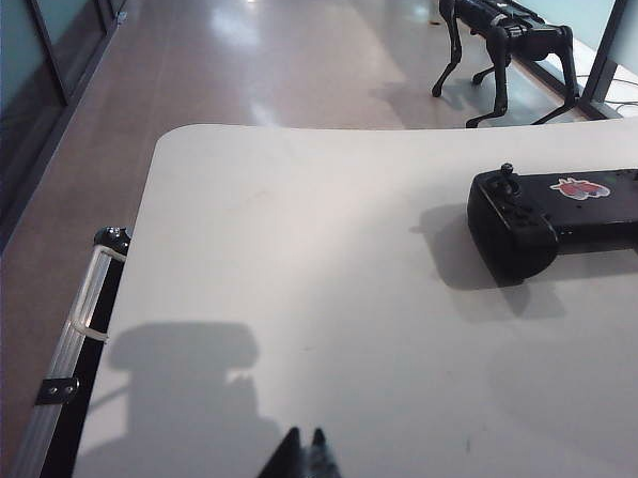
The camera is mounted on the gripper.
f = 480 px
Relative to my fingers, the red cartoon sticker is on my right.
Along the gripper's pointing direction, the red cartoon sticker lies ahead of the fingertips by 34 cm.
